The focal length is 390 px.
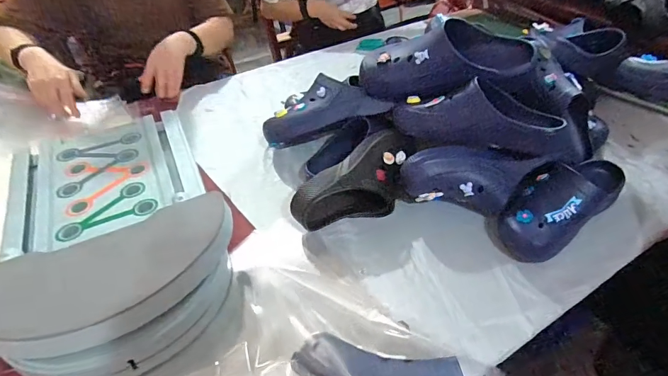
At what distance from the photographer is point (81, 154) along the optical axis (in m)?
0.77

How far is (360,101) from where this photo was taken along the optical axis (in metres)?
0.73

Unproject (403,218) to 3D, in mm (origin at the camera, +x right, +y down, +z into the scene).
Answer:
(124, 54, 679)

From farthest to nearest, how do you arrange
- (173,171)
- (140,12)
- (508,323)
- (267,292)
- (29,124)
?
1. (140,12)
2. (29,124)
3. (173,171)
4. (267,292)
5. (508,323)

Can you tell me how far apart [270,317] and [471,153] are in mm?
401

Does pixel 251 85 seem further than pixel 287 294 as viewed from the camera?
Yes

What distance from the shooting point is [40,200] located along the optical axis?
2.282 ft

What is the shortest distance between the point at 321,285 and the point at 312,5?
899mm

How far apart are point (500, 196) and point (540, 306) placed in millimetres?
176

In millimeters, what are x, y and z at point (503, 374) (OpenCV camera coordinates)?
(452, 499, 986)

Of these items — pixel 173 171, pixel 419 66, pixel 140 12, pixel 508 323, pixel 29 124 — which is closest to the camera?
pixel 508 323

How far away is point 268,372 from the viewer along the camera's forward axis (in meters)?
0.48

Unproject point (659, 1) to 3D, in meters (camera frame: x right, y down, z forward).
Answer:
(0.688, -0.394, 0.771)

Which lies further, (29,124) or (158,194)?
(29,124)

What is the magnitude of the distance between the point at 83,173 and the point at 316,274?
44.9 centimetres

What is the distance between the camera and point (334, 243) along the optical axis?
66.4cm

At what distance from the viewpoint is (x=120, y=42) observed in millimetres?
1152

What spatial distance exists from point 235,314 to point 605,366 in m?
0.74

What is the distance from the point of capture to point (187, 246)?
1.797 feet

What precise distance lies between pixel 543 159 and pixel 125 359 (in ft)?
2.14

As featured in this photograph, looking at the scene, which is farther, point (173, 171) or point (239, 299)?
point (173, 171)

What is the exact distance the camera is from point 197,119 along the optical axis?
3.039 feet

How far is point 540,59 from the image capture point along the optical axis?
2.164ft
